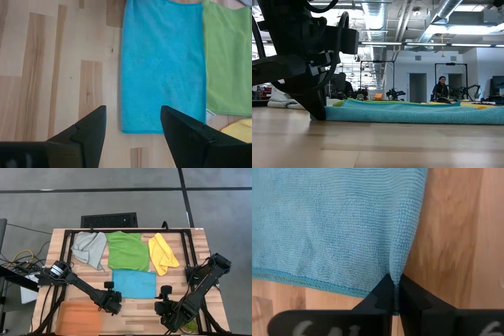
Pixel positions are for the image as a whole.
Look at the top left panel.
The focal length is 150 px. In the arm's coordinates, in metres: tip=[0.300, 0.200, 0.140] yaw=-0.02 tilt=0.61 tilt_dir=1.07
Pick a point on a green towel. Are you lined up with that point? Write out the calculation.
Green towel: pixel (235, 55)
Where the gripper would land if lowered vertically: (97, 111)
Offset right in the image ≈ 0.354 m
Offset up in the image ≈ 0.142 m
Image right, in the arm's axes = (cos(yaw), sin(yaw)) = (cos(-0.02), sin(-0.02)) = (1.000, -0.020)
Image up, in the arm's axes = (-sin(yaw), cos(yaw)) = (0.020, 1.000)
Move = offset right * image right + offset up * image up = 0.354 * (1.000, -0.020) + 0.142 * (0.020, 1.000) = (0.357, 0.135) m
Target = tip + move = (0.300, 0.200) + (0.357, 0.135) = (0.657, 0.335) m
Distance to move = sqrt(0.357^2 + 0.135^2) = 0.382 m
Lined up (within 0.02 m)? 0.382 >= 0.02, so no
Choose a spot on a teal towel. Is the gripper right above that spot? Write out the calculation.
Teal towel: pixel (161, 65)
Where the gripper would land if lowered vertically: (97, 111)
Offset right in the image ≈ 0.127 m
Offset up in the image ≈ 0.093 m
Image right, in the arm's axes = (cos(yaw), sin(yaw)) = (cos(-0.02), sin(-0.02)) = (1.000, -0.020)
Image up, in the arm's axes = (-sin(yaw), cos(yaw)) = (0.020, 1.000)
Move = offset right * image right + offset up * image up = 0.127 * (1.000, -0.020) + 0.093 * (0.020, 1.000) = (0.129, 0.090) m
Target = tip + move = (0.300, 0.200) + (0.129, 0.090) = (0.429, 0.290) m
Distance to move = sqrt(0.129^2 + 0.090^2) = 0.157 m
Lined up (within 0.02 m)? 0.157 >= 0.02, so no
